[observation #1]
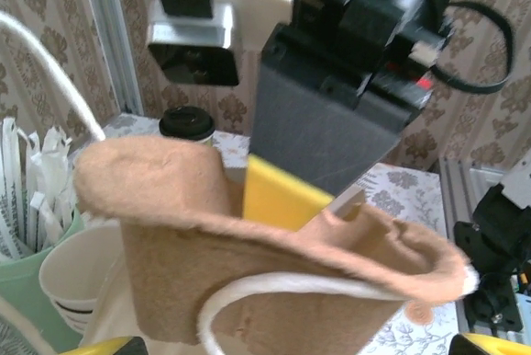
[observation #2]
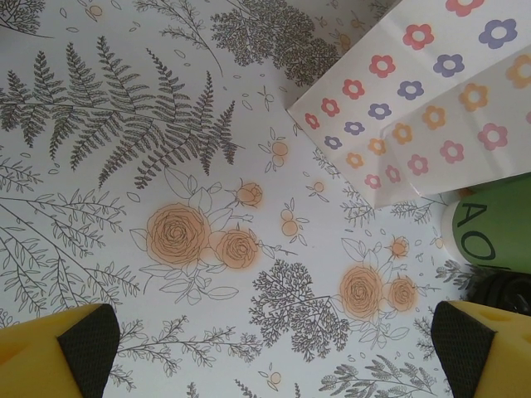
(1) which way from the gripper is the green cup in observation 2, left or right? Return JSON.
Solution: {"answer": "right"}
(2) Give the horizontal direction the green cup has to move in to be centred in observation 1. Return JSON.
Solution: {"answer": "right"}
